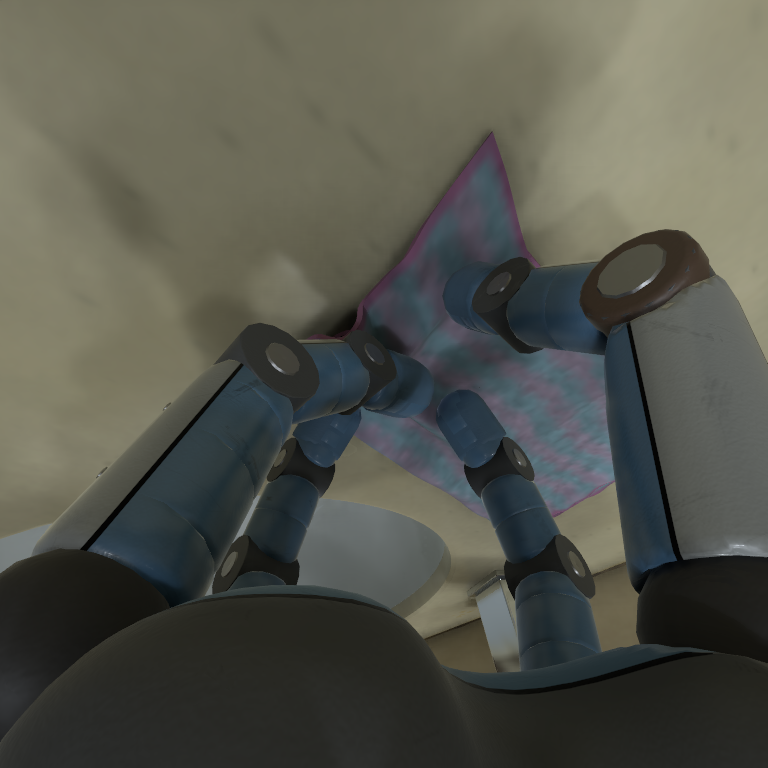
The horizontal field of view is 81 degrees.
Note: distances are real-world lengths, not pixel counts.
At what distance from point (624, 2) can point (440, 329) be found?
105mm

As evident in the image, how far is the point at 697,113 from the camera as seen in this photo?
13.5 centimetres

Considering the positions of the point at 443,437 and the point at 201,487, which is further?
the point at 443,437

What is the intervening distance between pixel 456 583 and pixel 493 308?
1.233 feet

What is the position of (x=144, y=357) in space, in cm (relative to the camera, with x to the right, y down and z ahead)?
(-9.0, -1.0, 16.8)

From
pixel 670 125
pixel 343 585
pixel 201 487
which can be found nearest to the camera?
pixel 201 487

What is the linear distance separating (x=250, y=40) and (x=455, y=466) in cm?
20.6

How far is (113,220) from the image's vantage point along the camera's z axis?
130 millimetres

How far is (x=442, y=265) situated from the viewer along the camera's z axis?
154 millimetres

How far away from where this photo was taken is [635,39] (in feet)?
0.385

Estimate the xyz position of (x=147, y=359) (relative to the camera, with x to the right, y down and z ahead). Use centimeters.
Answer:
(-9.0, -0.9, 16.9)

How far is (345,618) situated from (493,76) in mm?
135

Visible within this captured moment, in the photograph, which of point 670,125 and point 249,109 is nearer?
point 249,109

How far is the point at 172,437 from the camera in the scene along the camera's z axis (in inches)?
2.78

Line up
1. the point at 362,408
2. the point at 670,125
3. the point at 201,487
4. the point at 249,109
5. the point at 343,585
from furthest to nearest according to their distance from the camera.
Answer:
the point at 343,585, the point at 362,408, the point at 670,125, the point at 249,109, the point at 201,487

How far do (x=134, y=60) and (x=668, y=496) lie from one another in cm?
13.9

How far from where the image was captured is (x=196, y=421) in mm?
75

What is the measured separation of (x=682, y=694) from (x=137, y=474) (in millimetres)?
68

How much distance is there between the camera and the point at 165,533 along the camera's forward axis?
0.058 meters

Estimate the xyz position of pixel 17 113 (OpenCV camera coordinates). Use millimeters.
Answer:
(-89, -66, 108)

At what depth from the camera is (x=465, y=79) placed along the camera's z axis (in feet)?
0.386

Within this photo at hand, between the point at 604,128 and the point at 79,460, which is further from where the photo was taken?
the point at 79,460

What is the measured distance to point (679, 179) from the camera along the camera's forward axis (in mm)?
150
